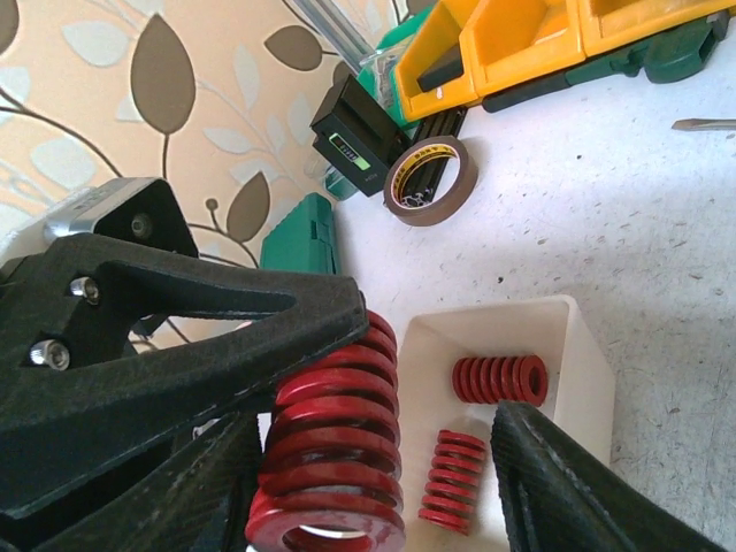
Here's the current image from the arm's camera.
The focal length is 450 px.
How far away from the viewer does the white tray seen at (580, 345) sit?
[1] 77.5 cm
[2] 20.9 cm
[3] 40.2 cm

[2] 20.9 cm

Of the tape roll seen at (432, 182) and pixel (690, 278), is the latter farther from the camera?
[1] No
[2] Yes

[1] No

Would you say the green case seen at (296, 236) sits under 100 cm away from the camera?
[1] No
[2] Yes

[2] Yes

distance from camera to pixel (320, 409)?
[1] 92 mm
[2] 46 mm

[1] 92 mm

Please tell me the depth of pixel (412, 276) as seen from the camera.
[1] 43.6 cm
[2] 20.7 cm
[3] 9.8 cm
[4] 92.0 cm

[1] 43.6 cm

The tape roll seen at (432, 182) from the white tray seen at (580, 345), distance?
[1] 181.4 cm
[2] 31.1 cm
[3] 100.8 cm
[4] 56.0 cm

[2] 31.1 cm

